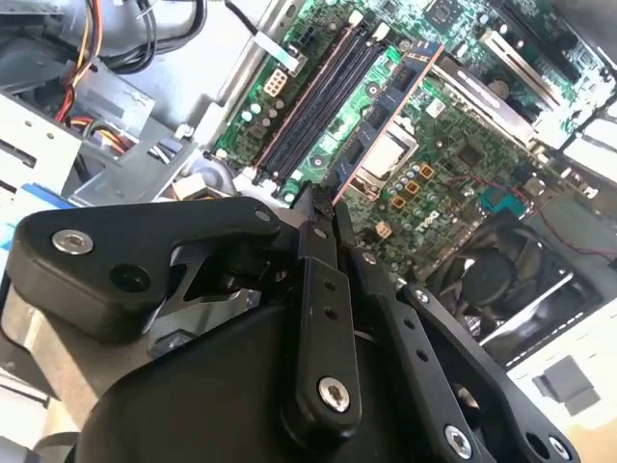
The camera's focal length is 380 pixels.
> From where this photo was taken, how far away is the spot at pixel [60, 136]? [cm] No need to be exact. Leave out the unit.
18
> Is the spot at pixel [531, 143] nearer the camera than the spot at pixel [51, 145], or is it the reverse?
spot at pixel [51, 145]
> Depth comparison between the spot at pixel [242, 210] and the spot at pixel [398, 162]: which is farther?
spot at pixel [398, 162]
> For the spot at pixel [567, 71] and the spot at pixel [320, 202], which is farther from the camera?
spot at pixel [567, 71]
> Next, the distance between the spot at pixel [51, 145] and the spot at pixel [242, 210]. [cm] No need to be exact. Leave out the unit.
13
> Give me the direct distance from the spot at pixel [567, 71] to the spot at pixel [320, 202]. [cm] No need to be exact. Leave out the unit.
27
